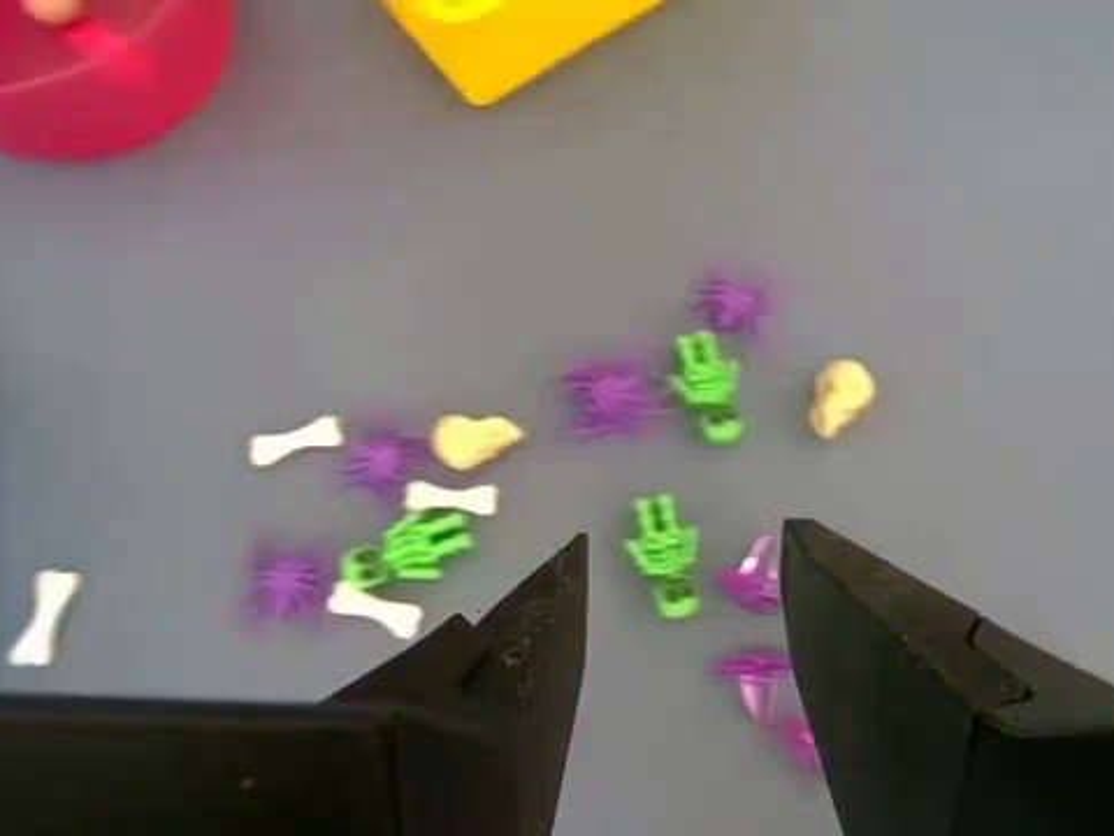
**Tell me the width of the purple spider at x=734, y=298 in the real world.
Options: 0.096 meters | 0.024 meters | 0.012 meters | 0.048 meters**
0.024 meters

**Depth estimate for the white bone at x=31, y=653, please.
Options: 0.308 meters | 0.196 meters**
0.196 meters

